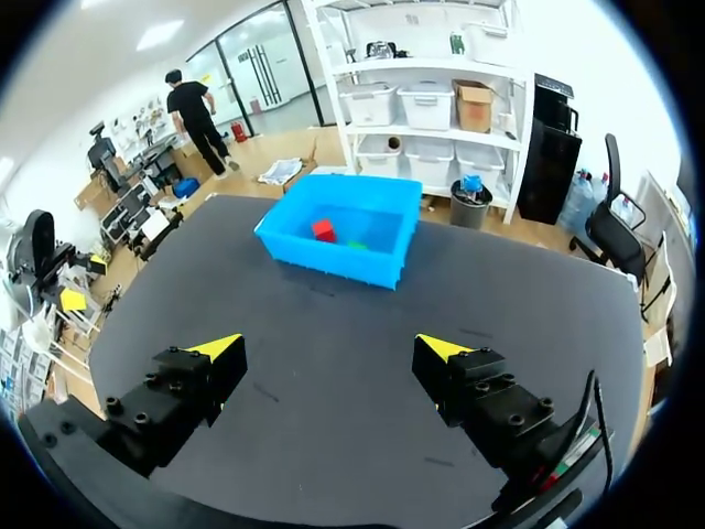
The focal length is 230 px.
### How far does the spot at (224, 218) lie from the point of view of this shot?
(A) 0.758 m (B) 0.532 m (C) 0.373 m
(B) 0.532 m

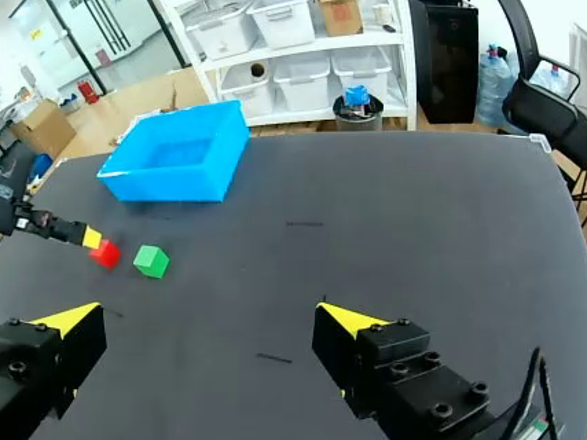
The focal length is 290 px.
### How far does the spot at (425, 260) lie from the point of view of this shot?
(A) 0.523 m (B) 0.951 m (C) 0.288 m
(C) 0.288 m

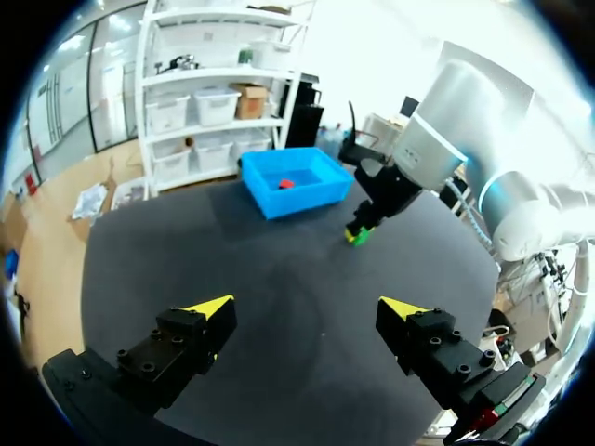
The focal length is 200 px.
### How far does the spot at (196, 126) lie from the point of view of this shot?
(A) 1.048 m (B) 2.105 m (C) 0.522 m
(A) 1.048 m

